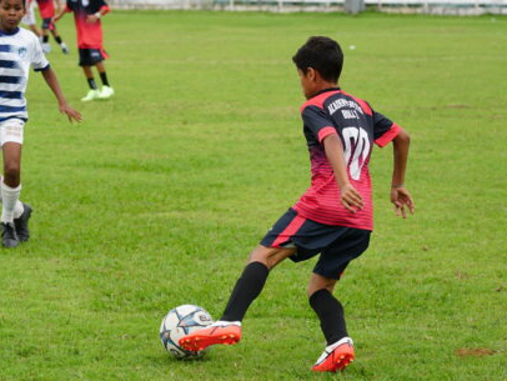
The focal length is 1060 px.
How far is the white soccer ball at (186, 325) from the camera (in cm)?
566.4
